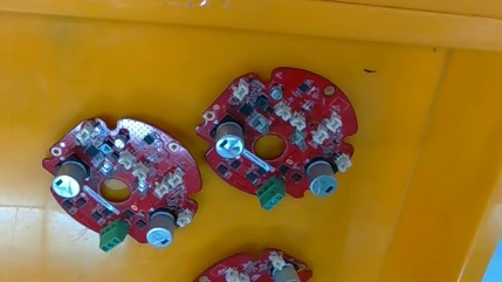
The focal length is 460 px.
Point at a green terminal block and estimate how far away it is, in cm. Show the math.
Position in the image: (114, 234)
Endpoints: (99, 244), (127, 225)
Apparent size = √((127 − 99)² + (244 − 225)²) = 34 px
Physical size ≈ 2.0 cm
Distance = focal length × physical size / apparent size = 460 × 2.0 / 34 = 27.1 cm
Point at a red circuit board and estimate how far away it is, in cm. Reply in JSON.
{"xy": [149, 156], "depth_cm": 26.8}
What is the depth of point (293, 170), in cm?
28.8
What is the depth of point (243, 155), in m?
0.28
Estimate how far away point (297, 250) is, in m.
0.32
